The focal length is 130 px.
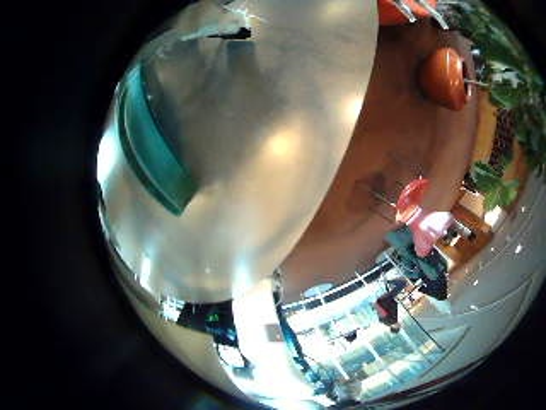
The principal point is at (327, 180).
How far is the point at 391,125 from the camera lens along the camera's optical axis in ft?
3.472

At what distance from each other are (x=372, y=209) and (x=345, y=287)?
7.594ft

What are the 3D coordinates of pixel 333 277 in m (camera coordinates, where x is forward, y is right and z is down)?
(2.033, 0.108, 1.810)

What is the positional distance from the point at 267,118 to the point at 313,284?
8.607ft

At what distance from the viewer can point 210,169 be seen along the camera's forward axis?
65 mm

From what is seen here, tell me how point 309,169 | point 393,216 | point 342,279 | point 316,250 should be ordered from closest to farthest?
point 309,169 < point 316,250 < point 393,216 < point 342,279

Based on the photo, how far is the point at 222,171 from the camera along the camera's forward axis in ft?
0.228

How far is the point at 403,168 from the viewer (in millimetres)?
1405

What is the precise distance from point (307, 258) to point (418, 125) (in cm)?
207.6

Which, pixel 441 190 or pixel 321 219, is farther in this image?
pixel 441 190

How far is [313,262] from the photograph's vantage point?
1.500 meters

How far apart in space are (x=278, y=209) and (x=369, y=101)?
1.069 meters

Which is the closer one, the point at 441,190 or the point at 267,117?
the point at 267,117

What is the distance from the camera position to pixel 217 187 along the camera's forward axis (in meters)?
0.071

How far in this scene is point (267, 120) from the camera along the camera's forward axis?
70 mm

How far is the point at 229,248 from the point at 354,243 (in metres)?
1.843

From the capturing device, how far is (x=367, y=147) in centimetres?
105.7

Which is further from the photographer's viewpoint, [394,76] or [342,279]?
[342,279]

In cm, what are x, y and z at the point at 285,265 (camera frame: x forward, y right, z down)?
(132.6, -50.7, 102.6)

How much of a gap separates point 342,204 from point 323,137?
1.168 m

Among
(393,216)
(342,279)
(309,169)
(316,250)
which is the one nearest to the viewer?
(309,169)

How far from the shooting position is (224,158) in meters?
0.067

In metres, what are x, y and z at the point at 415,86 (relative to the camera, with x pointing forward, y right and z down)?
(0.967, 0.918, -0.986)
